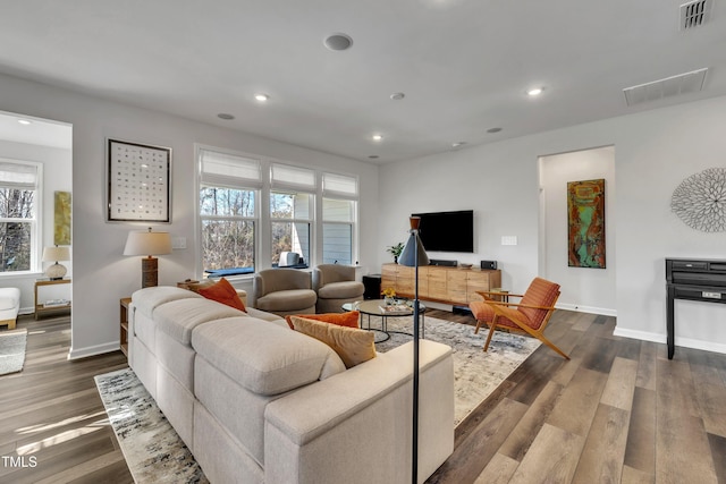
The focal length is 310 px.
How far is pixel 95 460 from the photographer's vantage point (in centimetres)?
178

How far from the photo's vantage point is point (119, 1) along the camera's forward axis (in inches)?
79.3

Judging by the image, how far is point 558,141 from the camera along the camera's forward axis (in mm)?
4523

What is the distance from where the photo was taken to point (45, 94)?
3.12m

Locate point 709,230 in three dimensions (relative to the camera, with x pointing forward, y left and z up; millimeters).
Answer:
(3461, -3861, 126)

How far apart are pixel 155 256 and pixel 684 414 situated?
5.23 meters

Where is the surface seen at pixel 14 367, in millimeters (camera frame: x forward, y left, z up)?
(2967, 3331, -1202)

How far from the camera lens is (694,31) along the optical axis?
233cm

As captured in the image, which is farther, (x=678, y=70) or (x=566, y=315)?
(x=566, y=315)

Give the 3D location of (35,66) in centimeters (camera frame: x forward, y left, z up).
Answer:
(278, 292, 157)

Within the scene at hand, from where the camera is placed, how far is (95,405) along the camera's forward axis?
2.36 metres

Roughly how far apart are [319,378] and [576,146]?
15.8 feet

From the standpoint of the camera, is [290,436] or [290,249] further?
[290,249]

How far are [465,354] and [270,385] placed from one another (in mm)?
2723

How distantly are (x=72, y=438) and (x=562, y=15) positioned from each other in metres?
4.30

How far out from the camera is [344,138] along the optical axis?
4949mm

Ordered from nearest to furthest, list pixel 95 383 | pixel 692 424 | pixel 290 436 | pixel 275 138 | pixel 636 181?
pixel 290 436 → pixel 692 424 → pixel 95 383 → pixel 636 181 → pixel 275 138

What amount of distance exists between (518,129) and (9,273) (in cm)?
818

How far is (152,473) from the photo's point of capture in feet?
5.46

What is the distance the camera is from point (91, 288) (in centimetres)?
339

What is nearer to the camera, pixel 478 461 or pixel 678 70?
pixel 478 461

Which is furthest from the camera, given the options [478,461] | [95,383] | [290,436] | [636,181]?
[636,181]

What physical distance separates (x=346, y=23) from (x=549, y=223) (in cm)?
500
